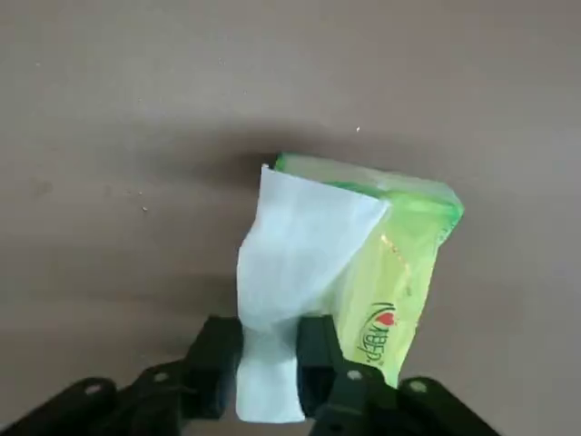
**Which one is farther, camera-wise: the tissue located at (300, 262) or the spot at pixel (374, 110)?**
That's the spot at pixel (374, 110).

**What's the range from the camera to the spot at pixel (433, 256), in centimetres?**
16.9 cm from the camera.

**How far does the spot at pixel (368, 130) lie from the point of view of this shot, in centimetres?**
About 20.9 cm from the camera.

